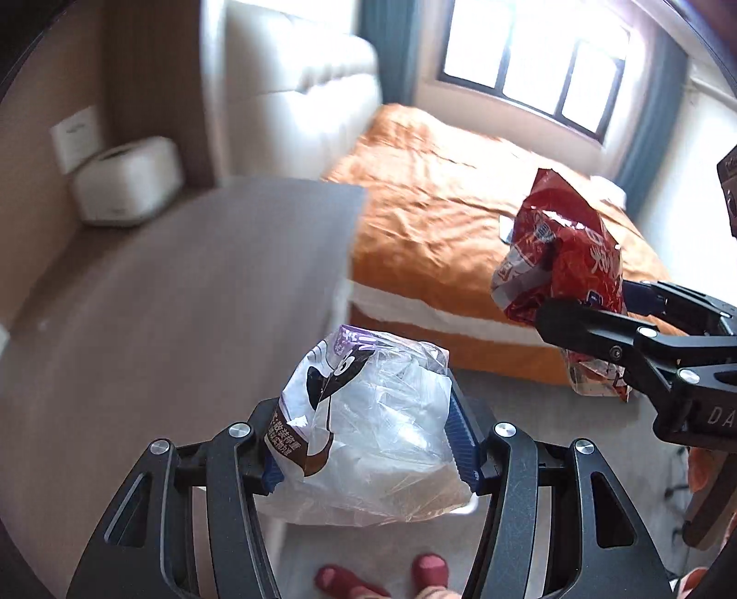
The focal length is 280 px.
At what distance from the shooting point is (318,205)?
304 millimetres

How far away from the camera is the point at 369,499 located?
0.08m

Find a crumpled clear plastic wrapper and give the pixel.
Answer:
(369, 438)

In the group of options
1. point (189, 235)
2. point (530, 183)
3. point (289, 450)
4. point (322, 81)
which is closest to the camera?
point (289, 450)

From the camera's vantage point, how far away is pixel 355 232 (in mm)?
279

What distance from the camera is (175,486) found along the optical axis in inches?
2.13

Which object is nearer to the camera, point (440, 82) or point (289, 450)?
point (289, 450)

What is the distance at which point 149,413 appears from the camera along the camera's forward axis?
0.14 metres

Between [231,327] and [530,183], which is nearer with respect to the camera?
[231,327]

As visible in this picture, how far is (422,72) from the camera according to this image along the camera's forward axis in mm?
1580

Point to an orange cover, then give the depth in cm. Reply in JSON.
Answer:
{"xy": [452, 212], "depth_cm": 84.4}

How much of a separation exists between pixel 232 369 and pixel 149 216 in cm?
25.6

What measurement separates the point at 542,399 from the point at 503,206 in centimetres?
80.7

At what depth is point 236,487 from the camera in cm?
5.3

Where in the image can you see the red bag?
(562, 258)

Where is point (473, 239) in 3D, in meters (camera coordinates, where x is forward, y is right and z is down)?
(0.767, 0.303, -0.199)

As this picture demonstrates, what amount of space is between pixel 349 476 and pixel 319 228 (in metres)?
0.24

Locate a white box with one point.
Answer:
[129,180]

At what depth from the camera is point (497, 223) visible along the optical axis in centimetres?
85.3

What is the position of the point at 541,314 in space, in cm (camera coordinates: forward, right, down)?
(9.9, 6.9, 0.2)

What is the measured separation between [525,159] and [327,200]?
1.80 m
